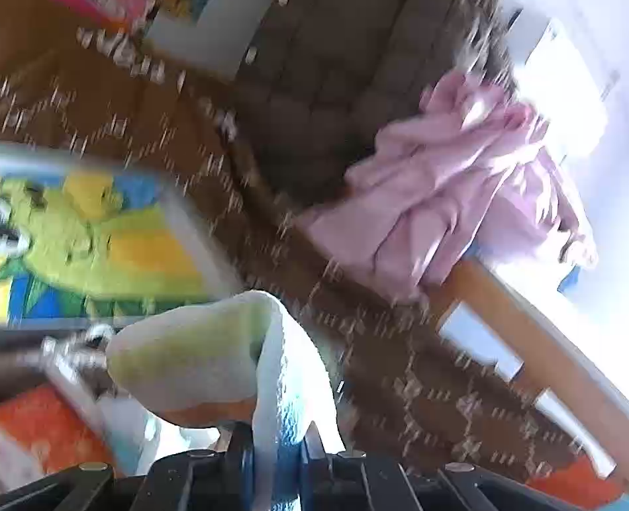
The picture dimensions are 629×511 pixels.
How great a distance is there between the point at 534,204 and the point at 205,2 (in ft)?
2.815

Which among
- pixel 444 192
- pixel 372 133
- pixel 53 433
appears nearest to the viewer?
pixel 53 433

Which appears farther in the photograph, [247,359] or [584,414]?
[584,414]

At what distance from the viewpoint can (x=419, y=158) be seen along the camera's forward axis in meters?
0.724

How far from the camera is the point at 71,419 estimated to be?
271 millimetres

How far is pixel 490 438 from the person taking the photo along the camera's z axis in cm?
46.7

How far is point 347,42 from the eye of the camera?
2.825 feet

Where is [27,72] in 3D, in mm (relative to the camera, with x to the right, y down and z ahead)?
(-360, -249, 531)

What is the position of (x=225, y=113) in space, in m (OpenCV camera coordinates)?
(-0.157, -0.260, 0.864)

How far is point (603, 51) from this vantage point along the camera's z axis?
1.938 m

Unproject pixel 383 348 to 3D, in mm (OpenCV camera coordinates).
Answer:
(81, 108, 570)

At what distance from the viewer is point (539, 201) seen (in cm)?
76.1

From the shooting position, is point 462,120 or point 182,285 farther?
point 462,120

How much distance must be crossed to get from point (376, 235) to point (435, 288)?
0.125m

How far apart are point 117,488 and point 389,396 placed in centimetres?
44.9

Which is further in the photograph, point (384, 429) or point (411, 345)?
point (411, 345)

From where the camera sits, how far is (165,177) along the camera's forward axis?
65.0 centimetres

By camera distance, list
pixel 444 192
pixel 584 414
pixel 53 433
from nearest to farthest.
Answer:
pixel 53 433 < pixel 584 414 < pixel 444 192

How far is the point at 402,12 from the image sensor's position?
82.8 centimetres

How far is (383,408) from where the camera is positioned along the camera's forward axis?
0.500m

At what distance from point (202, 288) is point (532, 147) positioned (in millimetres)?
593

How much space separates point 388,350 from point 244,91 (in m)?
0.595

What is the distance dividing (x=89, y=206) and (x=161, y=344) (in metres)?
0.474
